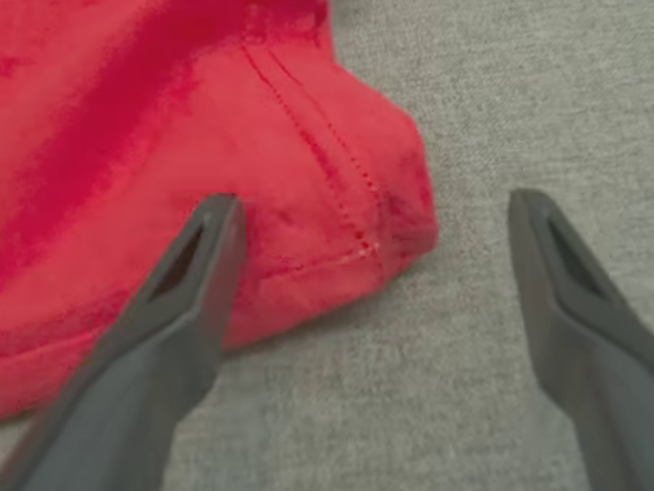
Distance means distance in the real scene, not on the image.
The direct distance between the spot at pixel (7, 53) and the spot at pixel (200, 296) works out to 9.2 centimeters.
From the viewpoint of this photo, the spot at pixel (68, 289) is 11.2 centimeters away.
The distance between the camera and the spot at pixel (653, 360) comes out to 7.5 centimeters.
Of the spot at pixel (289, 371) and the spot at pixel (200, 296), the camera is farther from the spot at pixel (289, 371).
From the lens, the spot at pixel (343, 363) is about 11.0 centimeters away.
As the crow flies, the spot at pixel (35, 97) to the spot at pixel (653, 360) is 11.4 centimeters.
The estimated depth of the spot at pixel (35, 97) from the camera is 12.7 centimeters.
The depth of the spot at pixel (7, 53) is 14.3 centimeters.
